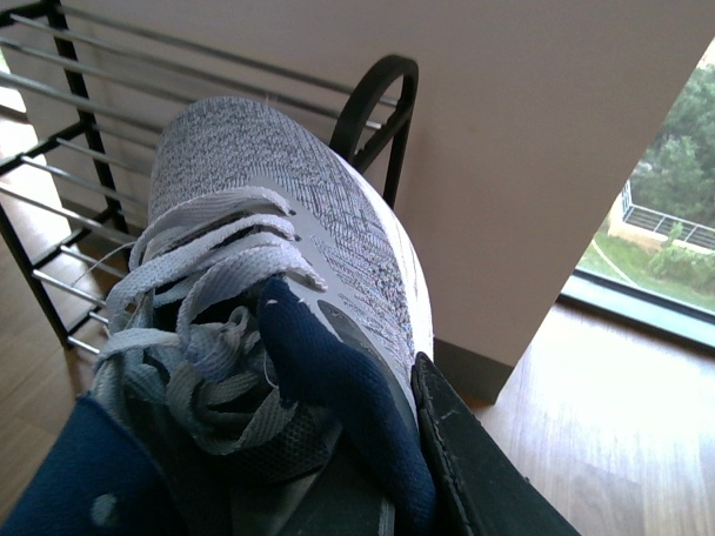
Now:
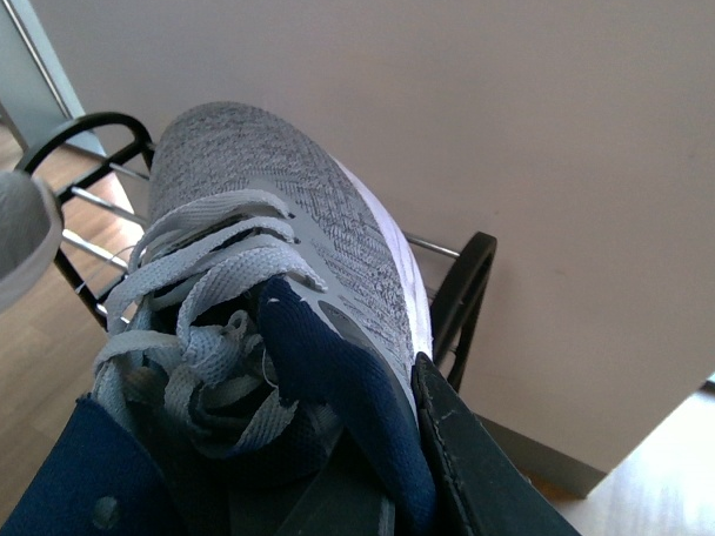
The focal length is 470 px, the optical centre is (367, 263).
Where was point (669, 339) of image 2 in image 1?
[536, 294]
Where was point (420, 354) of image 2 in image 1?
on the gripper
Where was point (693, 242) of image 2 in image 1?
[550, 203]
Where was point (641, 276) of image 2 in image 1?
[512, 236]
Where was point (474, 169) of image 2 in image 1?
hidden
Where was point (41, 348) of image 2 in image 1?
out of view
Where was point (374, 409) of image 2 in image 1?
on the gripper
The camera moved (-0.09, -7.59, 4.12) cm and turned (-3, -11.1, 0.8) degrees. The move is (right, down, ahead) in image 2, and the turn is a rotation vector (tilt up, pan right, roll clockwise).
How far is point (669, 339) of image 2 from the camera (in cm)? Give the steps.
Same point in image 1: (536, 294)
Lens distortion: small
Corrected for the turn = (536, 294) rotated by (3, 11.1, -0.8) degrees = (648, 268)
Parallax in y = 268 - 339 = -71 px
Pixels from centre = 268 - 263 = 5 px
Depth = (focal length × move down - pixels from centre × move ahead) / parallax = (470 × (-7.59) - 5 × 4.12) / (-71) = (-3567.3 - 20.6) / (-71) = -3587.9 / (-71) = 50.5 cm
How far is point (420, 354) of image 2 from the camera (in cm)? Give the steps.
Same point in image 1: it moves with the camera, so can't triangulate
Depth by eye ≈ 9.2 cm
